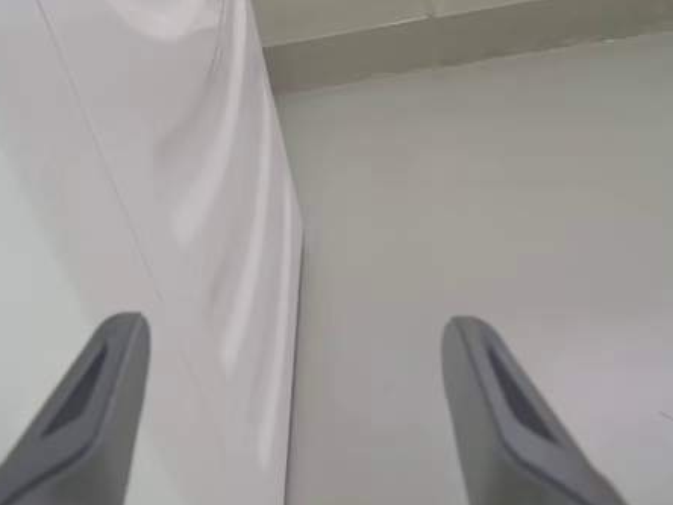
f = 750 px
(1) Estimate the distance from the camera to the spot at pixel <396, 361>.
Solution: about 639 mm
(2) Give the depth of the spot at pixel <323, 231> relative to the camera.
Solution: about 803 mm
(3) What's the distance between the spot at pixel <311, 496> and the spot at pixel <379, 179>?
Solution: about 416 mm
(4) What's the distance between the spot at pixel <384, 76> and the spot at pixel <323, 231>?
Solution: about 354 mm
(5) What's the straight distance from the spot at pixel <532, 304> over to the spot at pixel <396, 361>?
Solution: about 132 mm
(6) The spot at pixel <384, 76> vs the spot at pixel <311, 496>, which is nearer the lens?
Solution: the spot at pixel <311, 496>
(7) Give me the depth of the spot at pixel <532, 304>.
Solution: about 669 mm
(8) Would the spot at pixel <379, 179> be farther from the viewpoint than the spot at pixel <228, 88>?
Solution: yes
